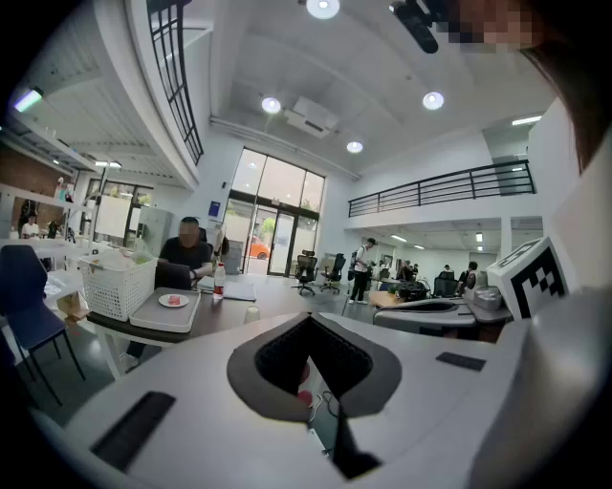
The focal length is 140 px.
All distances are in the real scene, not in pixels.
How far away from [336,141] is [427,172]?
3306mm

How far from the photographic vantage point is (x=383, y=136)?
379.7 cm

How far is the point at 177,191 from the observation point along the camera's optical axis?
308.8 centimetres

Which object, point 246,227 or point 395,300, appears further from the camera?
point 246,227

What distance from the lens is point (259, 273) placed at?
4.668 meters

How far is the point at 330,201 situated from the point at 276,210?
207.7 cm

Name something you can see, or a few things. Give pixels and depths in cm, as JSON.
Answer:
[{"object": "seated person", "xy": [186, 253], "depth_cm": 107.3}]

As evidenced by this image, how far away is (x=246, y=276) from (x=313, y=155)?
4650mm

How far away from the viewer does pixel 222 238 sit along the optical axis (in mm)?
3387

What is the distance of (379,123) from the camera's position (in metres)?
3.426

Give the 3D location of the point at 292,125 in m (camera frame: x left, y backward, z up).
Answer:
(0.553, -4.171, 4.013)

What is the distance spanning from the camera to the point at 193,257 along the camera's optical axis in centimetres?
110.8

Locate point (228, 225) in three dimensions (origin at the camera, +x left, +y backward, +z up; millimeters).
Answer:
(2457, -4083, 484)

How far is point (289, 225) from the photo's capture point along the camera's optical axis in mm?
5110

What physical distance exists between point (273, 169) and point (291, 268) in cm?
364.6

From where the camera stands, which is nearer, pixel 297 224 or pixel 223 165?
pixel 223 165

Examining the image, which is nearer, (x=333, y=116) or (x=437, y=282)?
(x=437, y=282)

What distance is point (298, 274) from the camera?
3.549m
